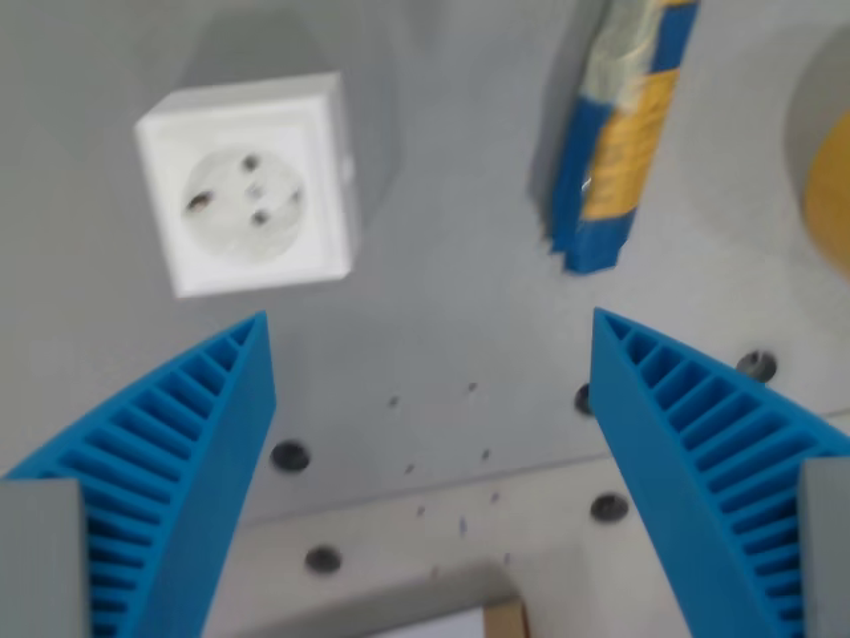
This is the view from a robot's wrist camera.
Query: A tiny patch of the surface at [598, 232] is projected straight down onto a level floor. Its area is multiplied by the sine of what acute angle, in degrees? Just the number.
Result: 65
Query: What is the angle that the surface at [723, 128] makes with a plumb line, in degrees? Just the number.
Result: 90
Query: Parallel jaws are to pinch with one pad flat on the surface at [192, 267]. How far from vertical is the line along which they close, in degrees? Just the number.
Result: 3
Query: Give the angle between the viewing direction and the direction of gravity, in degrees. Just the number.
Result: 25
